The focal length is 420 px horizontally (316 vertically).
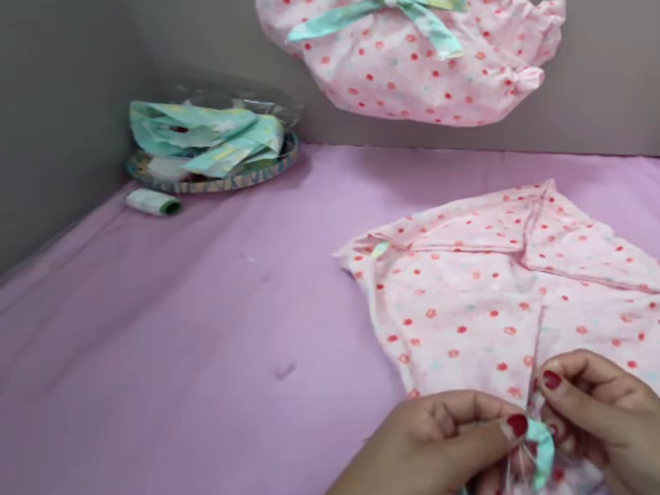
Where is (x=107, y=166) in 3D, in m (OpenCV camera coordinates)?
(-0.238, -0.128, 0.560)

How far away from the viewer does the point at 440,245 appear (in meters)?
0.414

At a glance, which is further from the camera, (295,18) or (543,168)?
(543,168)

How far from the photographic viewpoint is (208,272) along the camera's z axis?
1.461 feet

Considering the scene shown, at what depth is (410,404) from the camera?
10.66 inches

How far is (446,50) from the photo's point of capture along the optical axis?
27.5 cm

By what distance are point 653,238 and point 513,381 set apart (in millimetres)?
269

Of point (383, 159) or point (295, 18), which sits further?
point (383, 159)

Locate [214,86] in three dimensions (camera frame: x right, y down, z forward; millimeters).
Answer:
(-150, -270, 561)

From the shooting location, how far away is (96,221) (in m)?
0.527

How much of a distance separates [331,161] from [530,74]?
0.311m

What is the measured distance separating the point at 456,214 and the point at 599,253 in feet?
0.521

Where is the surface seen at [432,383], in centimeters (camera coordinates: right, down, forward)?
(7.4, 12.4, 32.7)

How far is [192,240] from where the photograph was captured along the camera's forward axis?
48.4 centimetres

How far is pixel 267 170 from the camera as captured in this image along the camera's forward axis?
51.1 cm

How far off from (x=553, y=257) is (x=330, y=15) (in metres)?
0.358

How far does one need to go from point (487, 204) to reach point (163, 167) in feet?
1.226

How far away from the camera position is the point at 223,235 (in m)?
0.483

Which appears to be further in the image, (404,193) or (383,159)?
(383,159)

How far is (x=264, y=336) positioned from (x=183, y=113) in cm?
32.4

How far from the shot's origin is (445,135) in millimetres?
565
